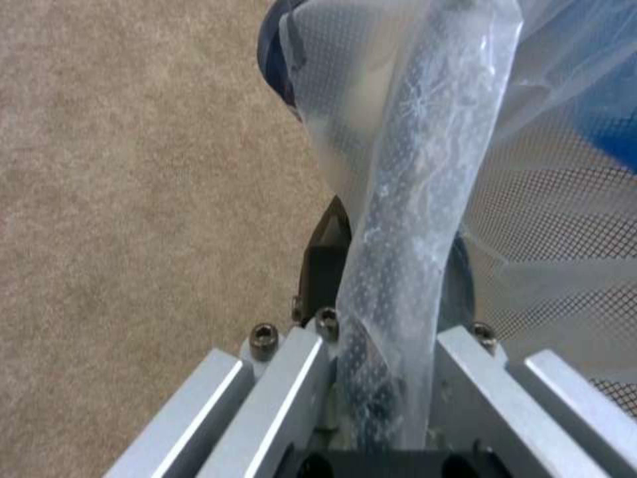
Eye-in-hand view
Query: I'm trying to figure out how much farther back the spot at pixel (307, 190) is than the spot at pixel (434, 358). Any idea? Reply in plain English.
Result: 402 millimeters more distance.
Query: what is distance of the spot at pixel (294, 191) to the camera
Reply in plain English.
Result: Close to 481 millimeters.
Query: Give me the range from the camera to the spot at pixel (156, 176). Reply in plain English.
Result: 403 millimeters from the camera.
